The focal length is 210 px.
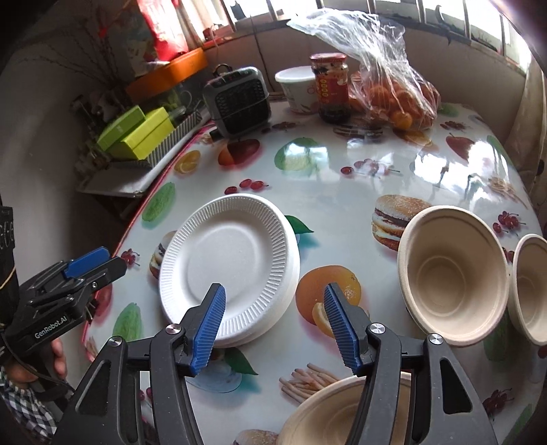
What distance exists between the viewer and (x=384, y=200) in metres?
0.24

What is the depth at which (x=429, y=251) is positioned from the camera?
17.3 cm

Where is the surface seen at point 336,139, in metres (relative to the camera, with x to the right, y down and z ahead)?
(0.109, -0.158, 0.322)

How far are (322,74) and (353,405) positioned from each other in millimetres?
439

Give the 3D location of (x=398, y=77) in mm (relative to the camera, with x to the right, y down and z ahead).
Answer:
(234, -289, 258)

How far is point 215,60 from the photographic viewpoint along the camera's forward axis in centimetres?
51.1

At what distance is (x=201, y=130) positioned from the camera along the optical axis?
18.95 inches

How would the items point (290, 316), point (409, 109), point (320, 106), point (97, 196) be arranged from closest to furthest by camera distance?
point (290, 316)
point (409, 109)
point (320, 106)
point (97, 196)

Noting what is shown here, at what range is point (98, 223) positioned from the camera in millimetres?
837

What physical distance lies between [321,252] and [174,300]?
17.8 centimetres

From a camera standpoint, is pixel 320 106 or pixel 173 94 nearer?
pixel 320 106

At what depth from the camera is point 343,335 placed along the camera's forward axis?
80mm

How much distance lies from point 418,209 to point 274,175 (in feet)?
0.69

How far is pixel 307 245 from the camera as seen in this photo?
0.763ft

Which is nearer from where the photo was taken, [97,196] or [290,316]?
[290,316]

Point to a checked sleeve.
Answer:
[21,387]

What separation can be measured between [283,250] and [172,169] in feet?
1.13

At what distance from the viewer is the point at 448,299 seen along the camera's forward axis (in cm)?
15.1
